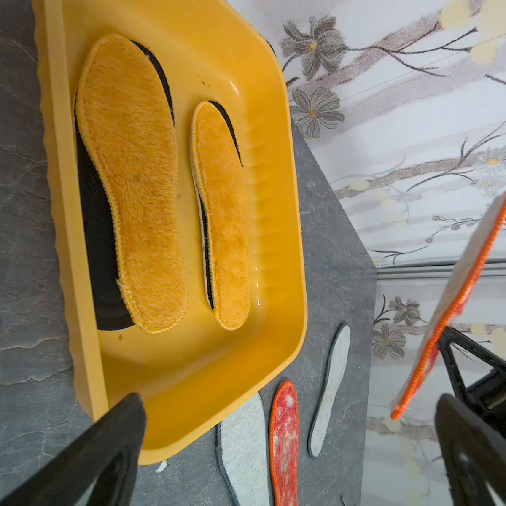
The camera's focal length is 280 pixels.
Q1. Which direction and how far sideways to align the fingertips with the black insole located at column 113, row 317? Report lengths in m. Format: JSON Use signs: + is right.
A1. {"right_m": -0.140}

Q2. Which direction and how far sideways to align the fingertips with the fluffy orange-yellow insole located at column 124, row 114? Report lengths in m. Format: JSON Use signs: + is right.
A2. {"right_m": -0.133}

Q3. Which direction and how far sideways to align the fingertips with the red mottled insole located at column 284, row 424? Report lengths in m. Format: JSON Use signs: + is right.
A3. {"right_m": -0.013}

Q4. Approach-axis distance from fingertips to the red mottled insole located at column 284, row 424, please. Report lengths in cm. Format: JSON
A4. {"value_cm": 20.1}

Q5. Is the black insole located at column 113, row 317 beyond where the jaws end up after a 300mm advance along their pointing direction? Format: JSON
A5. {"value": false}

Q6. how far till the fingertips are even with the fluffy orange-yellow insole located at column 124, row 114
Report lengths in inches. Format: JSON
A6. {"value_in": 7.1}

